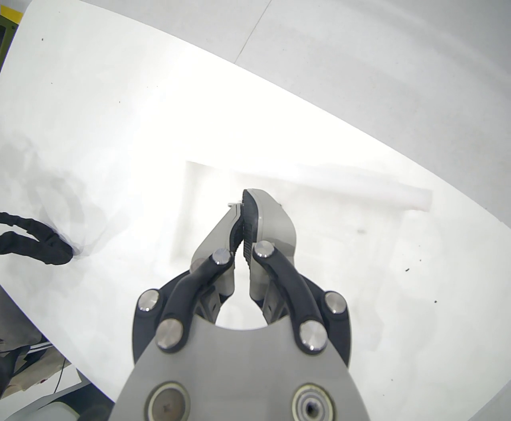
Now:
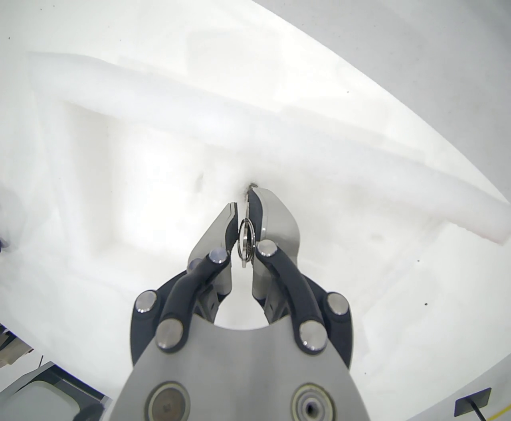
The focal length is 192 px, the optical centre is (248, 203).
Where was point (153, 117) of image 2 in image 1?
[223, 157]
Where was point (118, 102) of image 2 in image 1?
[200, 148]
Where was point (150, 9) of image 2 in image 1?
[227, 94]
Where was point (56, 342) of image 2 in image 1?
[96, 352]
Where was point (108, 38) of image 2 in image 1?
[198, 109]
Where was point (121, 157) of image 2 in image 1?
[196, 183]
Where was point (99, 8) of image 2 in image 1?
[193, 91]
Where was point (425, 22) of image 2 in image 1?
[420, 82]
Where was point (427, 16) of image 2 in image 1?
[421, 77]
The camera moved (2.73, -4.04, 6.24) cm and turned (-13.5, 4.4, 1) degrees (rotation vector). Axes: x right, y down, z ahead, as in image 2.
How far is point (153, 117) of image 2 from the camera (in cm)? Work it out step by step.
In image 1: (223, 157)
Lens distortion: small
Without the rotation = (223, 157) rotated by (13.5, -4.4, -1) degrees = (203, 105)
Disparity in x = 203 - 153 = 50 px
Pixels from centre = 203 - 248 = -45 px
Depth = (focal length * move right - pixels from centre * move ahead) / disparity = (192 * 2.73 - (-45) * 6.24) / 50 = (524.16 - (-280.8)) / 50 = 804.96 / 50 = 16.1 cm
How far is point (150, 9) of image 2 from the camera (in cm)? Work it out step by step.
In image 1: (227, 94)
Lens distortion: too large to triangulate
Depth by eye ≈ 13.2 cm
